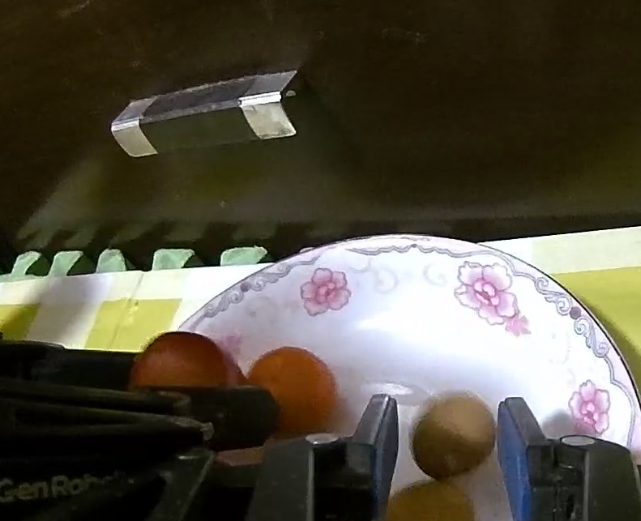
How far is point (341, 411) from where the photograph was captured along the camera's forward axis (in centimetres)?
20.5

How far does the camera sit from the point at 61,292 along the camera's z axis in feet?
1.10

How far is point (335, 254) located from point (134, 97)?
0.12 meters

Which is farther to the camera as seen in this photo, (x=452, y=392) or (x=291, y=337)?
(x=291, y=337)

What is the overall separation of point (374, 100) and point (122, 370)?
5.20 inches

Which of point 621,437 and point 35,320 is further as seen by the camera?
point 35,320

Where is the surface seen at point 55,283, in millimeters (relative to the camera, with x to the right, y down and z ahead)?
(-163, 13, 344)

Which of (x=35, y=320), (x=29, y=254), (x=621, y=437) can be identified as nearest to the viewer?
(x=621, y=437)

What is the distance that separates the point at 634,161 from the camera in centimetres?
19.9

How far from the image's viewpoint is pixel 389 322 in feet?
0.72

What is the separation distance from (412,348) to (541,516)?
4.76 inches

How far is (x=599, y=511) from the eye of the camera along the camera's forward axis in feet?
0.22

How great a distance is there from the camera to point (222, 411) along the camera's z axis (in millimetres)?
162

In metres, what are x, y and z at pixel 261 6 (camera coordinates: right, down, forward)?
(-0.025, -0.092, 0.207)

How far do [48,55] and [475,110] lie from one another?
198 millimetres

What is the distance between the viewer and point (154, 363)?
19.4cm

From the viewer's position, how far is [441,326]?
20.9 centimetres

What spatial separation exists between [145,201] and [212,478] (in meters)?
0.24

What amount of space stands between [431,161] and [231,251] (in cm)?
11.8

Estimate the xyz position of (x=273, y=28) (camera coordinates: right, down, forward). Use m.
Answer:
(-0.020, -0.085, 0.213)

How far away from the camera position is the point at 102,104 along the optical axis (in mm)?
267

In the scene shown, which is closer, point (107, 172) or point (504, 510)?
point (504, 510)

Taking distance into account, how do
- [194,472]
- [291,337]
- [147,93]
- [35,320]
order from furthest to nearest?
[35,320] > [147,93] > [291,337] > [194,472]
